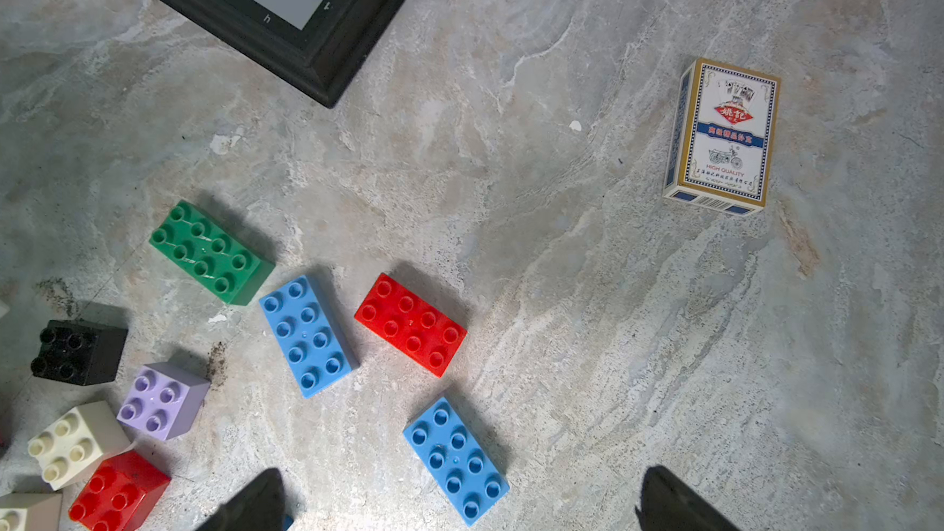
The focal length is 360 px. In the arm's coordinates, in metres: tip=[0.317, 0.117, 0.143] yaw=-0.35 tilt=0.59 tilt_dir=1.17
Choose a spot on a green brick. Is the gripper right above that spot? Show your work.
Green brick: at (188, 238)
Spot straight below the gripper: (451, 393)
Gap right in the image ~ -0.163 m
Gap up in the image ~ 0.087 m
Image right, in the arm's axes = (cos(yaw), sin(yaw)) = (cos(-0.35), sin(-0.35)) = (0.939, -0.343)
Image up, in the arm's axes = (-sin(yaw), cos(yaw)) = (0.343, 0.939)
Move = gap right * image right + gap up * image up = -0.163 * (0.939, -0.343) + 0.087 * (0.343, 0.939) = (-0.123, 0.138) m
Target = tip + move = (0.317, 0.117) + (-0.123, 0.138) = (0.194, 0.255) m
Distance to move = sqrt((-0.123)**2 + 0.138**2) = 0.185 m
Lined up (within 0.02 m)? 0.185 >= 0.02, so no
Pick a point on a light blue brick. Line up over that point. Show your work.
Light blue brick: at (439, 437)
Spot straight below the gripper: (451, 393)
Gap right in the image ~ -0.008 m
Gap up in the image ~ -0.020 m
Image right, in the arm's axes = (cos(yaw), sin(yaw)) = (cos(-0.35), sin(-0.35)) = (0.939, -0.343)
Image up, in the arm's axes = (-sin(yaw), cos(yaw)) = (0.343, 0.939)
Move = gap right * image right + gap up * image up = -0.008 * (0.939, -0.343) + (-0.020) * (0.343, 0.939) = (-0.014, -0.016) m
Target = tip + move = (0.317, 0.117) + (-0.014, -0.016) = (0.303, 0.101) m
Distance to move = sqrt((-0.014)**2 + (-0.016)**2) = 0.021 m
Lined up before the move (within 0.02 m)? 0.021 >= 0.02, so no
